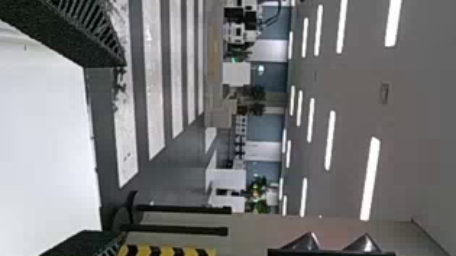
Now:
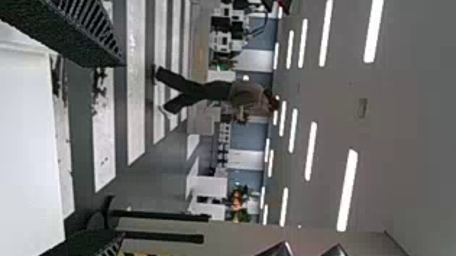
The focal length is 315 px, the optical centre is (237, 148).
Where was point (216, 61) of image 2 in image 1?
[230, 53]
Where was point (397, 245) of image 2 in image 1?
[425, 233]
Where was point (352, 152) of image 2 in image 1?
[374, 140]
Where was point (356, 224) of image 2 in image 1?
[378, 213]
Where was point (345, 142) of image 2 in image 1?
[366, 129]
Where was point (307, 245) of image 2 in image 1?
[333, 235]
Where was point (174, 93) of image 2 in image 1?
[191, 86]
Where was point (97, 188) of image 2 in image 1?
[121, 183]
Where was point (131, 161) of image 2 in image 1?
[152, 155]
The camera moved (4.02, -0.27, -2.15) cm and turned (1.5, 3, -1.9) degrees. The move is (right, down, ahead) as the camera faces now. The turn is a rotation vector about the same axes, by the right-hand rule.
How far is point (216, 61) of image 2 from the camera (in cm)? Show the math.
Same point in image 1: (230, 53)
Lens distortion: small
Without the rotation = (230, 53) rotated by (-1.5, -3, 1.9) degrees = (217, 61)
Parallax in x = 217 − 216 = 1 px, too small to triangulate
Depth ≈ 947.9 cm
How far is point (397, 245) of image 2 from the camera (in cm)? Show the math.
Same point in image 1: (425, 233)
Lens distortion: small
Without the rotation = (425, 233) rotated by (-1.5, -3, 1.9) degrees = (402, 245)
Parallax in x = 402 − 397 = 5 px, too small to triangulate
Depth ≈ 294.6 cm
